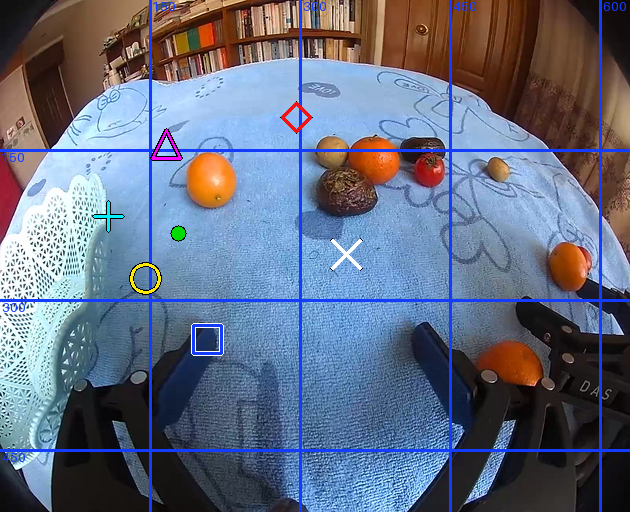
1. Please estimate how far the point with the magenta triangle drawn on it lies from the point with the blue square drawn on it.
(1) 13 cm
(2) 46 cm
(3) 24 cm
3
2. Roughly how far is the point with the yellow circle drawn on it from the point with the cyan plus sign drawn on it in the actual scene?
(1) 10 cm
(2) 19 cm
1
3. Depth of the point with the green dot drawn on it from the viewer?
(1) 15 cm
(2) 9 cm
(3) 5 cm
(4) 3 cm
1
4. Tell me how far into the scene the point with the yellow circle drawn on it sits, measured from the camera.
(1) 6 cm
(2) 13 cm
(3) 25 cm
2
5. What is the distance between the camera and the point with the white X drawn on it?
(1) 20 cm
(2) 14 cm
2
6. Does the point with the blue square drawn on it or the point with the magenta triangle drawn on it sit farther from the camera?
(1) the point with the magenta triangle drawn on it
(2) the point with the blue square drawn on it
1
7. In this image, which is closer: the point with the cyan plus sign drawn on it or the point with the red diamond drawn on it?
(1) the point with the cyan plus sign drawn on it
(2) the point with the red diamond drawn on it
1
